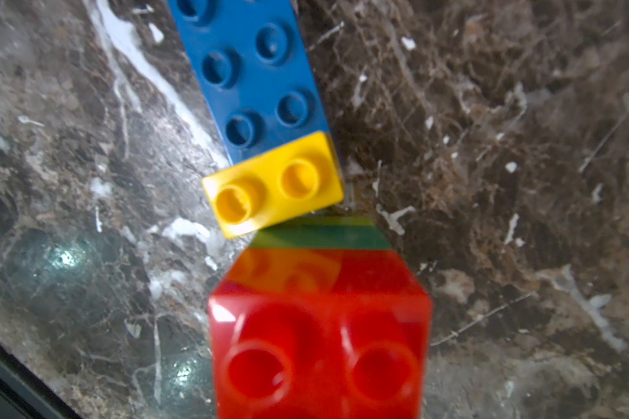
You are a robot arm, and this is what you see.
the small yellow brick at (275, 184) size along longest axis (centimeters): 3.4
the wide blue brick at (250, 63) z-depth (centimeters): 7.8
